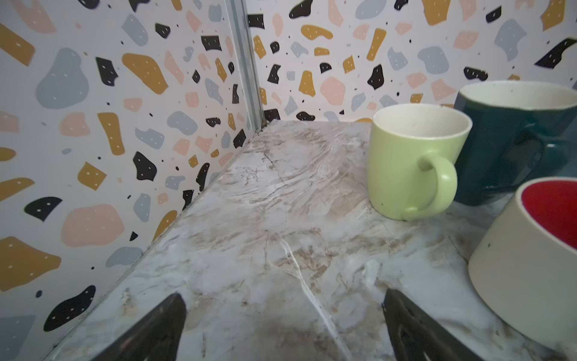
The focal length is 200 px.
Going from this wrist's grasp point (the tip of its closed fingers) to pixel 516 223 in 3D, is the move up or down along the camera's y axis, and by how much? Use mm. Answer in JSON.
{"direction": "up", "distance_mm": 30}

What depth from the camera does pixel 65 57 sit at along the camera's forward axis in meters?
0.216

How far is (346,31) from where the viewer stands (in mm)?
402

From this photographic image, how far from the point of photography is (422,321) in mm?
71

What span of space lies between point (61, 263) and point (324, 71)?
52.1 centimetres

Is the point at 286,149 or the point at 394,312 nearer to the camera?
the point at 394,312

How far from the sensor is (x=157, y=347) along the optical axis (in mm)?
76

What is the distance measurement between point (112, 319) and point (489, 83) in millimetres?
449

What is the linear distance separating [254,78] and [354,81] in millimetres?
237

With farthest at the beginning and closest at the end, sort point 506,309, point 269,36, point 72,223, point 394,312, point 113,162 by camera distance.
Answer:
point 269,36 > point 113,162 > point 72,223 > point 506,309 > point 394,312

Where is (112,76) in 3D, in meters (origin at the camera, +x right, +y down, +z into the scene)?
(-0.217, -0.133, 0.256)

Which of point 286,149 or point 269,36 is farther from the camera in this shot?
point 269,36

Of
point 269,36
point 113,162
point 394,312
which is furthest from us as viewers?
point 269,36

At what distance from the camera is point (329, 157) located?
36.1 cm

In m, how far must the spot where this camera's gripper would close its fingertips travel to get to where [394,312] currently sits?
0.048

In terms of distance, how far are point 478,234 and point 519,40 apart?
35.5 cm

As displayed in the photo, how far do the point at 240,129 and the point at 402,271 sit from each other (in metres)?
0.448

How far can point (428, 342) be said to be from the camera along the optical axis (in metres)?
0.065

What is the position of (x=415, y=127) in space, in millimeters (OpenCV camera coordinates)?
(146, -65, 227)

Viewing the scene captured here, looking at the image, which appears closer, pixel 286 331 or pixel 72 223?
pixel 286 331

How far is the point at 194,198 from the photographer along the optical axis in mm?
395

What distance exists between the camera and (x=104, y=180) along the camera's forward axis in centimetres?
25.7

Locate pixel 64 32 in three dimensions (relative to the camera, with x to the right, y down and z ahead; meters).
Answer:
(-0.231, -0.155, 0.213)

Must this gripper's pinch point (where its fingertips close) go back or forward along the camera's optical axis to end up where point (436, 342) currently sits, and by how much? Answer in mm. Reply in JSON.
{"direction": "back", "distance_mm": 31}

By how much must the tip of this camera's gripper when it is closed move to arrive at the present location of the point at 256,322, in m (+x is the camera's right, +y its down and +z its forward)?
(-0.024, 0.056, 0.081)

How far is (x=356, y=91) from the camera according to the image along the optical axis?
457mm

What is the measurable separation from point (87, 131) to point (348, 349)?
34.2 cm
